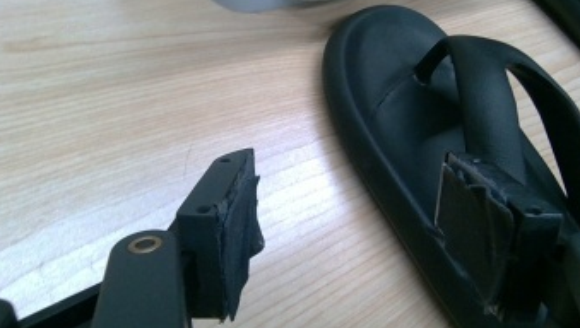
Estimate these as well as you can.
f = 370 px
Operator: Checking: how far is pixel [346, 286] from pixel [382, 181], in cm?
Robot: 5.4 centimetres
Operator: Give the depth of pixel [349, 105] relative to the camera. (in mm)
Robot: 198 millimetres
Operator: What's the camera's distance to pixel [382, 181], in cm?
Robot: 18.4 centimetres
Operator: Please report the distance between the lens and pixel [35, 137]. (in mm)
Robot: 168 millimetres
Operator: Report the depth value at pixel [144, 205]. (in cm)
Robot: 16.7 centimetres
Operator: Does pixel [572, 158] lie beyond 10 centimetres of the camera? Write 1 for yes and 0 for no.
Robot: 1
